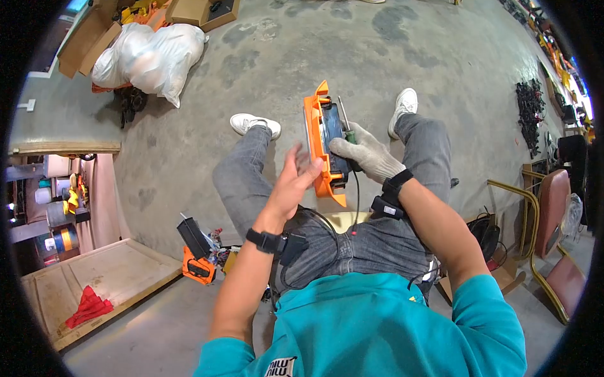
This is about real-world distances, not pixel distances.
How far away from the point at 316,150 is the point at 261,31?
32.64 inches

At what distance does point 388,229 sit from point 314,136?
0.24m

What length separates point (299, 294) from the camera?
1.122ft

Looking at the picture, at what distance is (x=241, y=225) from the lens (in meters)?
0.42

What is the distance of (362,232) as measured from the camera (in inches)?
15.61

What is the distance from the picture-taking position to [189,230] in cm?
79.8

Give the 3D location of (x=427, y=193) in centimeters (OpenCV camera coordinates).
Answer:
(22.3, 1.0, 29.6)

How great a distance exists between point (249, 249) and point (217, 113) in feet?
2.56

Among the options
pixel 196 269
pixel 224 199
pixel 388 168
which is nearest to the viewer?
pixel 388 168

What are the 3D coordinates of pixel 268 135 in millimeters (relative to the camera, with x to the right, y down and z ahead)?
(-126, -200, 715)

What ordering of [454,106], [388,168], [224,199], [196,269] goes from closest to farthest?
[388,168] → [224,199] → [454,106] → [196,269]

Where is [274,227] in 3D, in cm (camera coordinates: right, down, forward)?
(-4.6, 6.6, 32.2)

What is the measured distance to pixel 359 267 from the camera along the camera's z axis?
0.33 meters

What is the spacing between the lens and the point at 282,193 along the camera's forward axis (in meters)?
0.30

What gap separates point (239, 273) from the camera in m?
0.30

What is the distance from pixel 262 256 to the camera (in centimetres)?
30.5

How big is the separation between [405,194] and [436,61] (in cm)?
75.4

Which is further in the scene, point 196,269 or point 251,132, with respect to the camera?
point 196,269

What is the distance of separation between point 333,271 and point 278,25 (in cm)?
104.1

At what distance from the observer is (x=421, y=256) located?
0.33 m

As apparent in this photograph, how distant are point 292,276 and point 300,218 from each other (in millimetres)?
133

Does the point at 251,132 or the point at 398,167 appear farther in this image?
the point at 251,132

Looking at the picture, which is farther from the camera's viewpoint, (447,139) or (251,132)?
(251,132)
